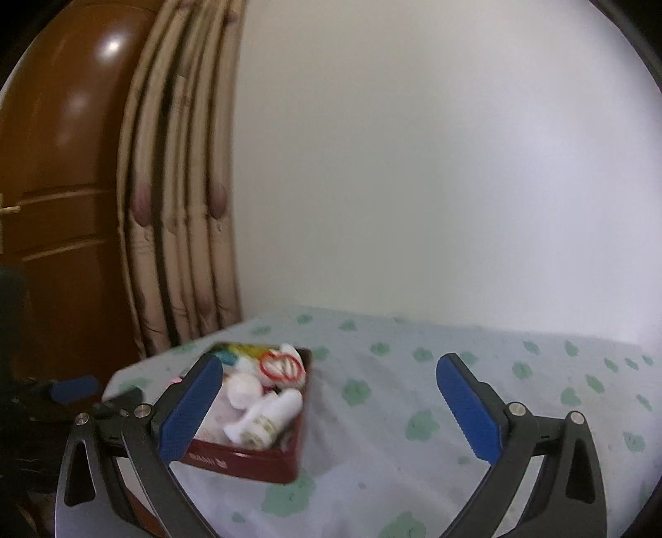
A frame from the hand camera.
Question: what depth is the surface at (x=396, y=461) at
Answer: I'd say 22.4 centimeters.

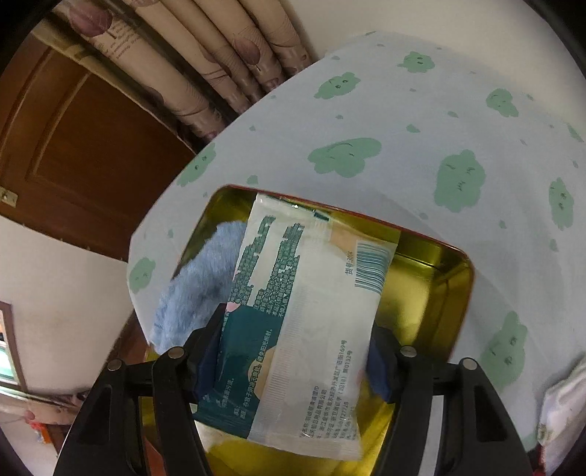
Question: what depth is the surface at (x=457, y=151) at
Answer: I'd say 14.3 centimeters.

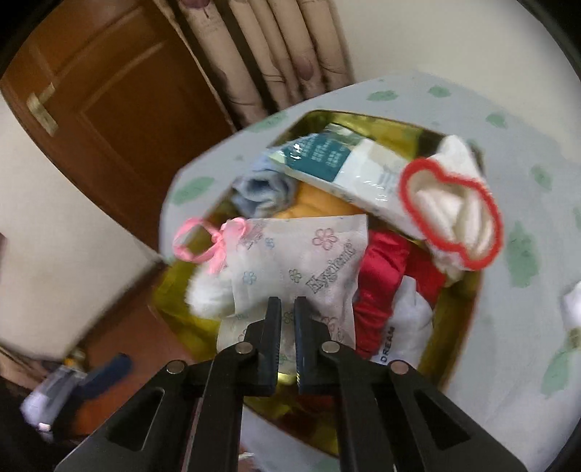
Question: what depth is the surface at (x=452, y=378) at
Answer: I'd say 11.5 centimeters.

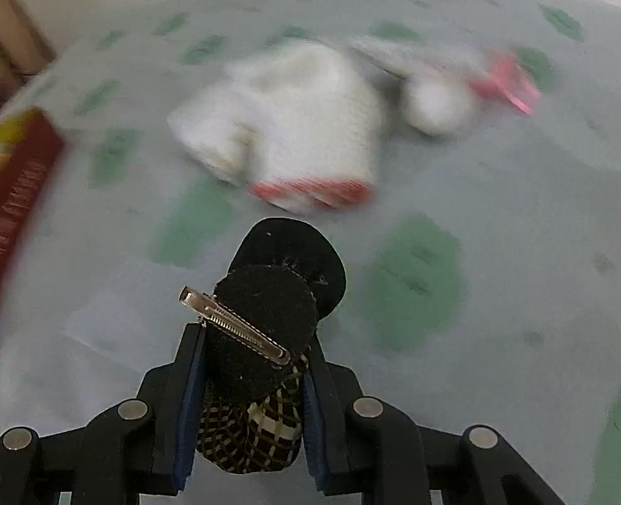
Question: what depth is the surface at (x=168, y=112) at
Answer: I'd say 28.6 centimeters.

